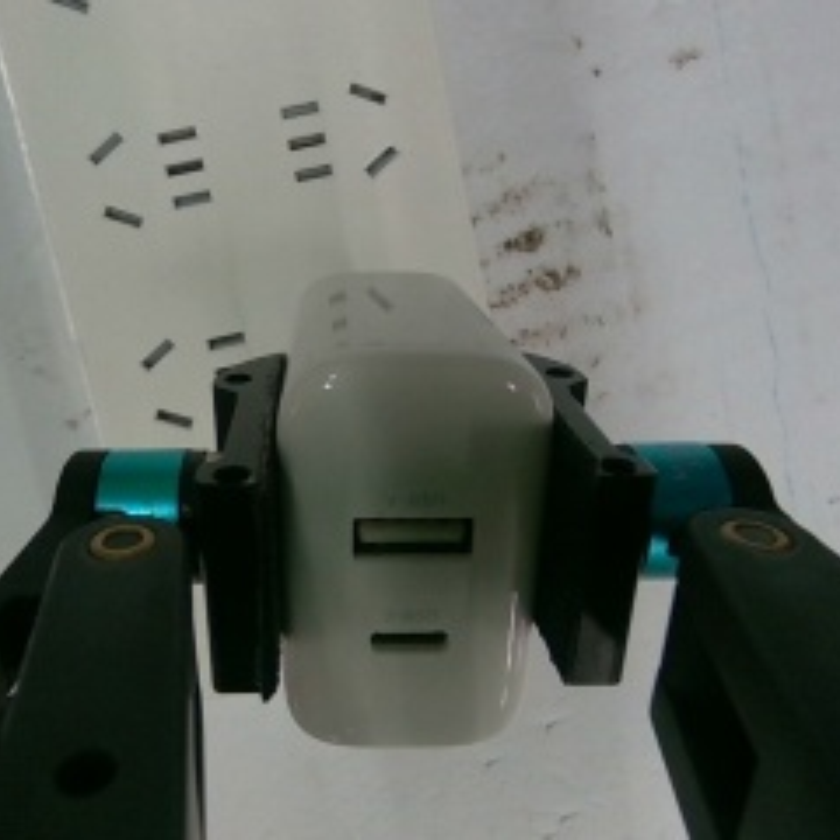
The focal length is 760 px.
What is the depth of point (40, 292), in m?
0.179
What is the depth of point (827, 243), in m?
0.196
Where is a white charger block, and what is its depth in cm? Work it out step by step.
Location: (414, 421)
Edges: (285, 509), (540, 509)
Size in pixels = 540 − 285 = 255 px
True size ≈ 3.0 cm
Depth = focal length × true size / size in pixels = 760 × 3.0 / 255 = 8.9 cm
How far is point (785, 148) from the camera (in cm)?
19.1
